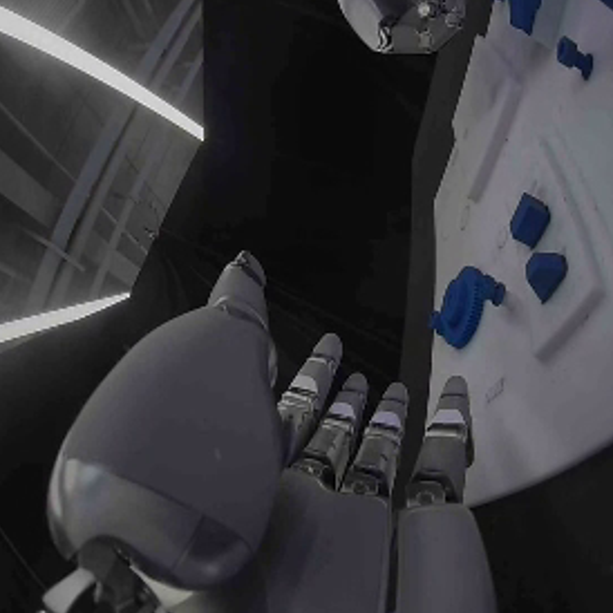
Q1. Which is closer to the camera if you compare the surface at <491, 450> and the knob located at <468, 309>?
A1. The surface at <491, 450> sits closer.

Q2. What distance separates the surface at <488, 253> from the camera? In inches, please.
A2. The camera is 8.5 inches from the surface at <488, 253>.

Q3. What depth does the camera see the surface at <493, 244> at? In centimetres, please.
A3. The surface at <493, 244> sits about 21.2 centimetres away.

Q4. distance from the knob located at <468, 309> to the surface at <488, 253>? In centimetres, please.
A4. Roughly 3.9 centimetres in a straight line.

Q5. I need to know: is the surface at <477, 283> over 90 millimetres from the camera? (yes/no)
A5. yes

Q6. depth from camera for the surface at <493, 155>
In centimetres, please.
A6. About 22.6 centimetres.

